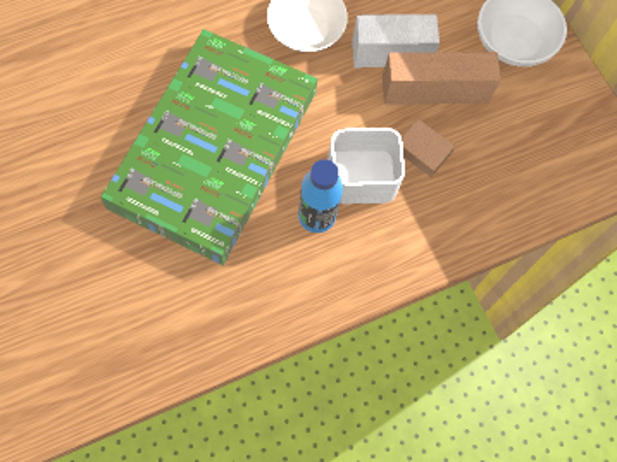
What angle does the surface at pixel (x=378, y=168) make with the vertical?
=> Around 90°.
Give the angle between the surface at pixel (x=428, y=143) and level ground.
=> Around 0°.
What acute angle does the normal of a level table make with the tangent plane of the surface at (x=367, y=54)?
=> Around 0°.
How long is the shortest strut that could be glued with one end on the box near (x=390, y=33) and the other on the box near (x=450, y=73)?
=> Around 1.4 cm.
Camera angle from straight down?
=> Around 20°.
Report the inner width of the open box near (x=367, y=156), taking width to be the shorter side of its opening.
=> Around 6.5 cm.
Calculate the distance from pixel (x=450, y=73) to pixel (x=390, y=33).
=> Around 9.0 cm.
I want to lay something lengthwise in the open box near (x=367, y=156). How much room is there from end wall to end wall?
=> Around 7.6 cm.
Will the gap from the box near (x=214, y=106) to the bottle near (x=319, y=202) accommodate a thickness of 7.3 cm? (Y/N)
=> N.
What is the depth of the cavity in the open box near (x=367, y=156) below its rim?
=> Around 5.6 cm.
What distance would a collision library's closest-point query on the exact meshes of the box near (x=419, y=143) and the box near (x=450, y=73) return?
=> Around 3.1 cm.
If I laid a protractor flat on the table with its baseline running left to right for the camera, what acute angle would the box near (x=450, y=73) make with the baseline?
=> Around 2°.
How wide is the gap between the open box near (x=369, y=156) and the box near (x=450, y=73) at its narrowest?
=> Around 6.3 cm.
